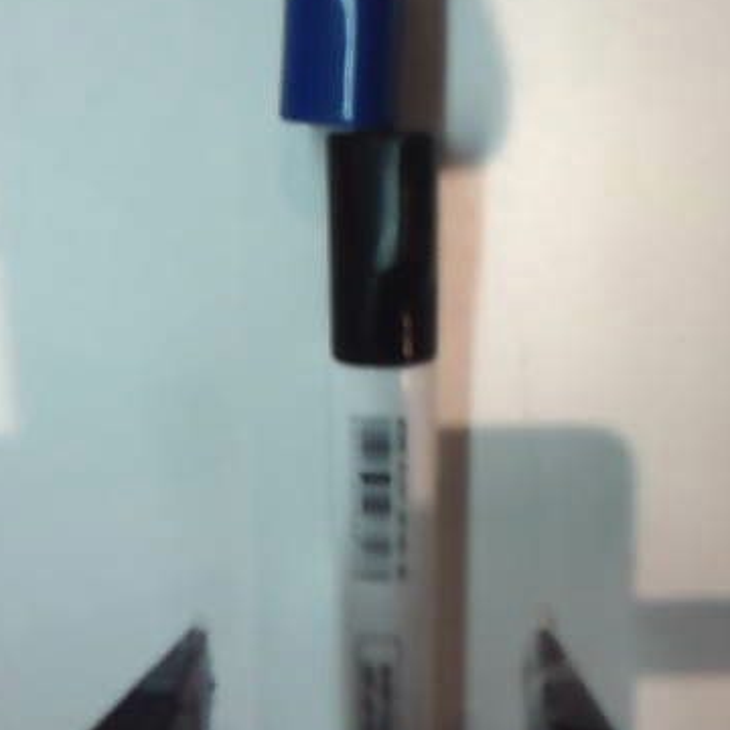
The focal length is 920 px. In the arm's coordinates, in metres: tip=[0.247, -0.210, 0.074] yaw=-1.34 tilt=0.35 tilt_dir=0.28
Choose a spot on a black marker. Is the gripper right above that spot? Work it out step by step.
Black marker: at (378, 578)
Spot straight below the gripper: (397, 532)
Error right in the image ≈ -0.003 m
Error up in the image ≈ -0.008 m
Image right, in the arm's axes = (cos(yaw), sin(yaw)) = (cos(-1.34), sin(-1.34)) = (0.229, -0.973)
Image up, in the arm's axes = (-sin(yaw), cos(yaw)) = (0.973, 0.229)
Move = error right × image right + error up × image up = -0.003 × (0.229, -0.973) + (-0.008) × (0.973, 0.229) = (-0.008, 0.001) m
Goal = tip + move = (0.247, -0.210) + (-0.008, 0.001) = (0.239, -0.209) m
Distance to move = √((-0.008)² + 0.001²) = 0.008 m
Lined up (within 0.02 m)? 0.008 < 0.02, so yes
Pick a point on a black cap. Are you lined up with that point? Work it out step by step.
Black cap: at (382, 250)
Spot straight below the gripper: (397, 532)
Error right in the image ≈ -0.003 m
Error up in the image ≈ 0.039 m
Image right, in the arm's axes = (cos(yaw), sin(yaw)) = (cos(-1.34), sin(-1.34)) = (0.229, -0.973)
Image up, in the arm's axes = (-sin(yaw), cos(yaw)) = (0.973, 0.229)
Move = error right × image right + error up × image up = -0.003 × (0.229, -0.973) + 0.039 × (0.973, 0.229) = (0.037, 0.012) m
Goal = tip + move = (0.247, -0.210) + (0.037, 0.012) = (0.284, -0.198) m
Distance to move = √(0.037² + 0.012²) = 0.039 m
Lined up (within 0.02 m)? 0.039 ≥ 0.02, so no
